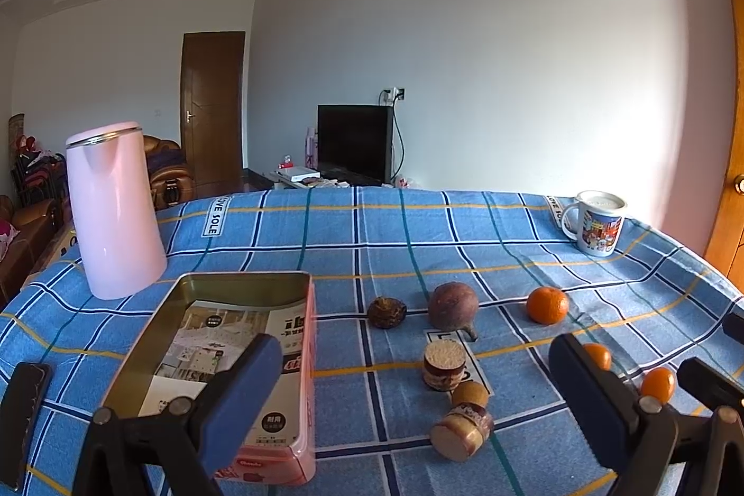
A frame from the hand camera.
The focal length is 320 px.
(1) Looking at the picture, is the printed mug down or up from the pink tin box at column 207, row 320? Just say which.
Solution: Up.
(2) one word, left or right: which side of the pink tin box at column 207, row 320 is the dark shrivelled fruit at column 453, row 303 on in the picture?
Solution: Right.
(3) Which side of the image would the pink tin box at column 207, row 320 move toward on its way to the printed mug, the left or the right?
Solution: Right.
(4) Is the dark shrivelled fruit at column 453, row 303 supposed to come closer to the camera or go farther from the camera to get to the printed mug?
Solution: Farther.
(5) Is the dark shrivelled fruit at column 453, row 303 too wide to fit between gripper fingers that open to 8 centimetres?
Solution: No.
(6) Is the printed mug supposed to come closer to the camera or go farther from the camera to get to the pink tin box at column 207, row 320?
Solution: Closer.
